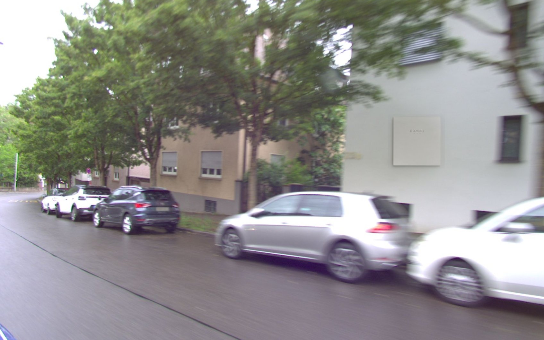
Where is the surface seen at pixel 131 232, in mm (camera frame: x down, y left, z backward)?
(1909, 4391, -9786)

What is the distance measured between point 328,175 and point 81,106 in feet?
47.0

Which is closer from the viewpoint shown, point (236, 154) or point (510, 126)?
point (510, 126)

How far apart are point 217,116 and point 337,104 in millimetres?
4553

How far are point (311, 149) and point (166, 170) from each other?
34.4ft

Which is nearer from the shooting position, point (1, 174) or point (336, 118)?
point (336, 118)

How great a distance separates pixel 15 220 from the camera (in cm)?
1369

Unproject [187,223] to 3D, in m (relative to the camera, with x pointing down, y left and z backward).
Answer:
(2.01, 3.27, -12.26)

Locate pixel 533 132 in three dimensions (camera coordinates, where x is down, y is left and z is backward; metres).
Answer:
(-0.95, -6.80, -8.71)

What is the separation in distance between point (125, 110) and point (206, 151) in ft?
17.6

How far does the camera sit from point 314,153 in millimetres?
18906

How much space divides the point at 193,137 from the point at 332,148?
32.1ft

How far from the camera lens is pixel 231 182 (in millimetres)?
16589

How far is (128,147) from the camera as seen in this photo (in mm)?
16706

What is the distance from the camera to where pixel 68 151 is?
23.3 m

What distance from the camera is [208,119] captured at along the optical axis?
38.5 ft

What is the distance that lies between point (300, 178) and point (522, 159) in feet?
26.4

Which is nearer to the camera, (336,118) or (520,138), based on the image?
(520,138)

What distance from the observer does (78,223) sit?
43.5 feet

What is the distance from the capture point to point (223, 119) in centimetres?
1170

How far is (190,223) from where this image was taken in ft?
41.6

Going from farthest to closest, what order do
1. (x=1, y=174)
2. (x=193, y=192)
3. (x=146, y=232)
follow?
(x=1, y=174), (x=193, y=192), (x=146, y=232)

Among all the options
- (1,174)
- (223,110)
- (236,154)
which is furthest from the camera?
(1,174)
